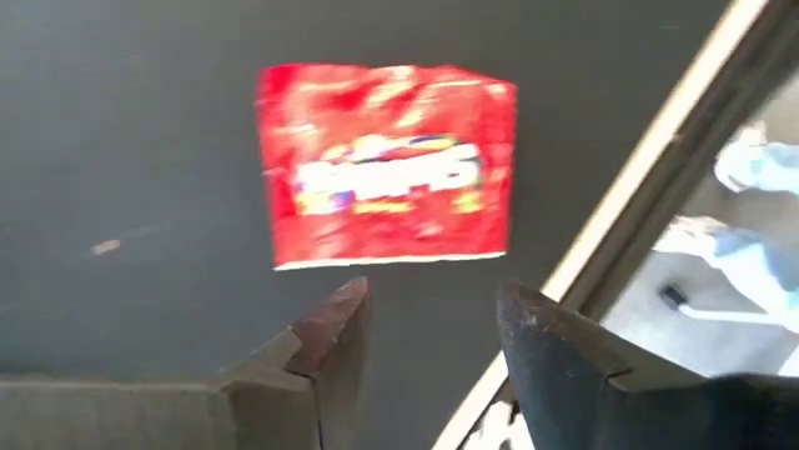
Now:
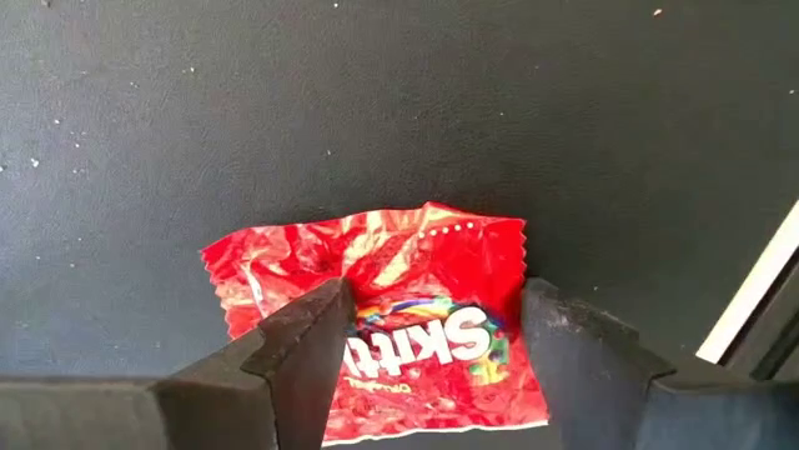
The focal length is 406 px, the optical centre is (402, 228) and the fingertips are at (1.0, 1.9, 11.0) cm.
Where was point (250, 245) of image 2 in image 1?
[297, 80]
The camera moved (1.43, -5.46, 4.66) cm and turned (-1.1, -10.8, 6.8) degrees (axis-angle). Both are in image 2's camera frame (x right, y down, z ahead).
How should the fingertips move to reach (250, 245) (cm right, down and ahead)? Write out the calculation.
Match in image 1: (297, 80)
Lens distortion: small
Corrected for the turn = (297, 80) rotated by (1.1, 10.8, -6.8) degrees = (359, 85)
Disparity in y = 85 - 245 = -160 px
Pixels from centre = 85 - 228 = -143 px
Depth = (focal length * move down - pixels from centre * move ahead) / disparity = (406 * (-5.46) - (-143) * 4.66) / (-160) = (-2216.76 - (-666.38)) / (-160) = -1550.38 / (-160) = 9.7 cm
Right of the camera = (x - centre x) * depth / focal length = (250 - 402) * 9.7 / 406 = -3.6 cm
Down from the camera = (y - centre y) * depth / focal length = (245 - 228) * 9.7 / 406 = 0.4 cm
From the fingertips = (right, down, depth) - fingertips = (-3.6, 0.4, 9.7) - (1.0, 1.9, 11.0) = (-4.6, -1.5, -1.3) cm
If I closed now, would that point be between the fingertips? no
